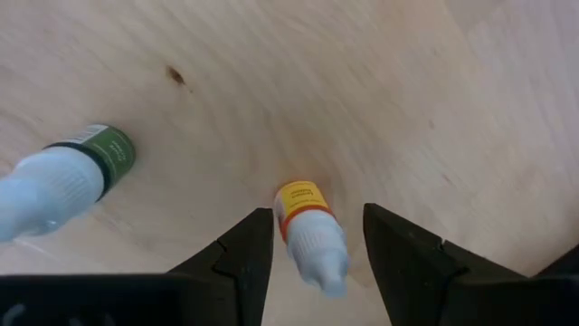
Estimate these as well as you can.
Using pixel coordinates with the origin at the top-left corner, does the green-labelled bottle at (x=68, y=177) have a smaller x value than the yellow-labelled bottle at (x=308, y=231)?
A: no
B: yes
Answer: B
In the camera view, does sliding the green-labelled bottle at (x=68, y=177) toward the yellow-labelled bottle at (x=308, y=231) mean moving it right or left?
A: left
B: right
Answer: B
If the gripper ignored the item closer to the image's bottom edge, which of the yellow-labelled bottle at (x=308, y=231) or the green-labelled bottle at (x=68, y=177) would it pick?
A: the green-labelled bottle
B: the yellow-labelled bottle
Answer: A
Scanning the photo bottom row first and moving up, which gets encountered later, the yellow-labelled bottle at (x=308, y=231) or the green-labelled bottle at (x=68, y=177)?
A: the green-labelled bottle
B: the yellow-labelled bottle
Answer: A
